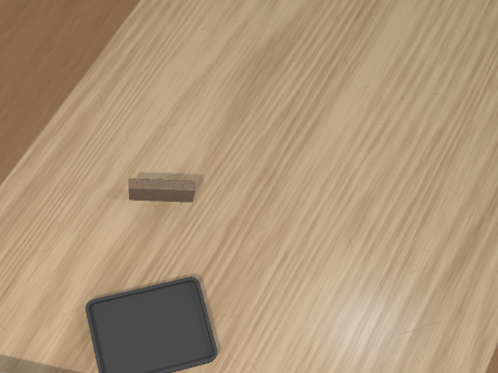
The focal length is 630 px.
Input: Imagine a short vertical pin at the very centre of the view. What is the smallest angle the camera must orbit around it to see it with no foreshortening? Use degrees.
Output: 67 deg
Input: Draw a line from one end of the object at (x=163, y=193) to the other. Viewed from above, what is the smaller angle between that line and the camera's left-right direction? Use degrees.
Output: 1 deg
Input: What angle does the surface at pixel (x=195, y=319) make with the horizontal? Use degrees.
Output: 0 deg
